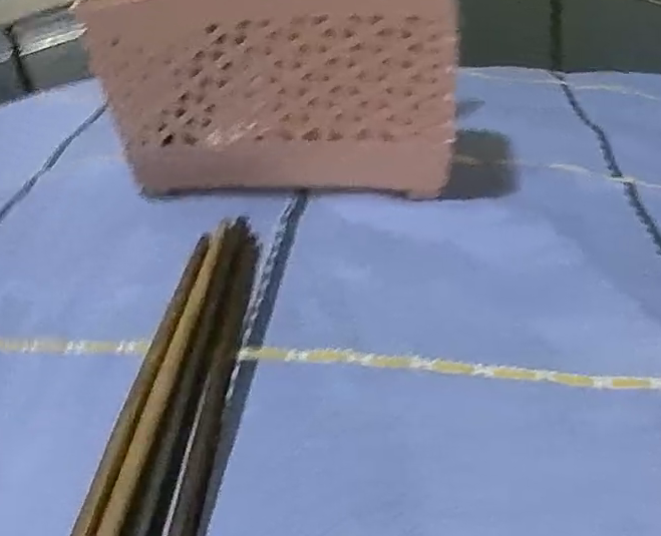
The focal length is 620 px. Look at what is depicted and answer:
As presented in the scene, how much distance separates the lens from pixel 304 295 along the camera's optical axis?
0.23m

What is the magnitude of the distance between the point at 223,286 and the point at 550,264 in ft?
0.42

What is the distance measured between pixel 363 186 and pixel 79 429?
164mm

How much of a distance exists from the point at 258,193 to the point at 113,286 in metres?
0.08

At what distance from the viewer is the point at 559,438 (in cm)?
17.1

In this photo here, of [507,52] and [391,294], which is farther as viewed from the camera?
[507,52]

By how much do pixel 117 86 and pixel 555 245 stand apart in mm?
200

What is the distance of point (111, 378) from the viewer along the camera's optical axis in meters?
0.20

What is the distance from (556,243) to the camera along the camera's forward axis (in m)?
0.25

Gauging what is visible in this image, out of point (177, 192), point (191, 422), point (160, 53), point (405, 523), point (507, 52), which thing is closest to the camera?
point (405, 523)

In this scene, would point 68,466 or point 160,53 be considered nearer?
point 68,466

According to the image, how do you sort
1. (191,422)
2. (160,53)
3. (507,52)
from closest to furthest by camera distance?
1. (191,422)
2. (160,53)
3. (507,52)

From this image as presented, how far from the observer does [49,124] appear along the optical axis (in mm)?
414

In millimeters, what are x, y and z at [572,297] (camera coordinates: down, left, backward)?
(6, -91, -220)

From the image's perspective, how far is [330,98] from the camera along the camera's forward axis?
0.26m

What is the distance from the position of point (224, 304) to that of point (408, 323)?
66mm

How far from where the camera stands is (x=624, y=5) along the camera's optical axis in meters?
0.73

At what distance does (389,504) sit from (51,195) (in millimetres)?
255

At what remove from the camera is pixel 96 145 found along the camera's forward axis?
0.37m

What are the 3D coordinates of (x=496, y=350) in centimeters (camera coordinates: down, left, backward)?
(2.5, -5.6, -20.1)

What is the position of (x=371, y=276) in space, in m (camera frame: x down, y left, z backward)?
(0.003, -0.016, -0.235)

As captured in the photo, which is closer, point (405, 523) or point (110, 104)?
point (405, 523)

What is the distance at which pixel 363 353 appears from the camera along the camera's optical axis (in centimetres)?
20.2
